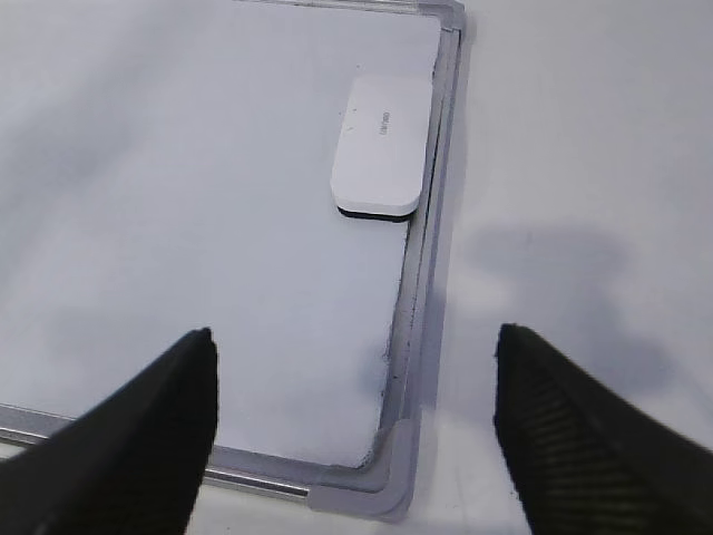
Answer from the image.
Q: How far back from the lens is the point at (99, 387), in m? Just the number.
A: 0.319
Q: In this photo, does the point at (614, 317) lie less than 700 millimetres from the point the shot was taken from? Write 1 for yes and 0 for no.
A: 1
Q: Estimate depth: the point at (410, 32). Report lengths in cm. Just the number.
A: 50.3
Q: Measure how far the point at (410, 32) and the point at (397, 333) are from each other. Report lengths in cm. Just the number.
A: 30.4
